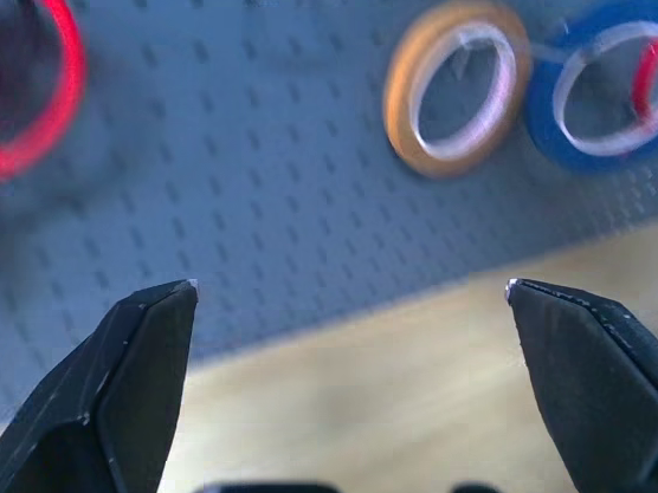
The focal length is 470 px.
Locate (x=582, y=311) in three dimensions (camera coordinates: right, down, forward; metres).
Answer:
(0.044, 0.011, 0.081)

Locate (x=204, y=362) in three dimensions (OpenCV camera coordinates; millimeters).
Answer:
(-93, 86, 343)

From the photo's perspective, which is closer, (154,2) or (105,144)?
(154,2)

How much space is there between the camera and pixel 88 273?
0.840ft

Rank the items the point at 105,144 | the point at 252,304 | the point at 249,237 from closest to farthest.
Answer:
the point at 105,144 → the point at 249,237 → the point at 252,304

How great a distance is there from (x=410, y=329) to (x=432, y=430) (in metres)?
0.091

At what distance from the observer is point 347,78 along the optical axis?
0.840 feet

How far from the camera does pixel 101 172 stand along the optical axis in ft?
0.743

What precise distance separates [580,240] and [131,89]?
0.440 m

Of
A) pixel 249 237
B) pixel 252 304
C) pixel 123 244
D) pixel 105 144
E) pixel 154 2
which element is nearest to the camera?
pixel 154 2

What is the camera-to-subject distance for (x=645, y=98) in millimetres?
357

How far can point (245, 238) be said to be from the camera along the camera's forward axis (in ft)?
0.954

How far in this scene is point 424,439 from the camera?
314 millimetres

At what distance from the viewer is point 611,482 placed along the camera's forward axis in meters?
0.073

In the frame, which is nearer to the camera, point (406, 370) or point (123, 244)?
point (123, 244)

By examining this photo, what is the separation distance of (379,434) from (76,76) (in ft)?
0.892

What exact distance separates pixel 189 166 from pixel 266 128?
0.151ft

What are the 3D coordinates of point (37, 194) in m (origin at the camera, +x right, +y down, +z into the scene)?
(-0.140, -0.025, 0.219)

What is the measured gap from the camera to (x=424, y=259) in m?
0.385

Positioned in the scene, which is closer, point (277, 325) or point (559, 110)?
point (559, 110)

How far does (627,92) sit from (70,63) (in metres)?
0.378

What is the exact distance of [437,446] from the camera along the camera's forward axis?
31.1 cm

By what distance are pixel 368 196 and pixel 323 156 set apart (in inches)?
1.99
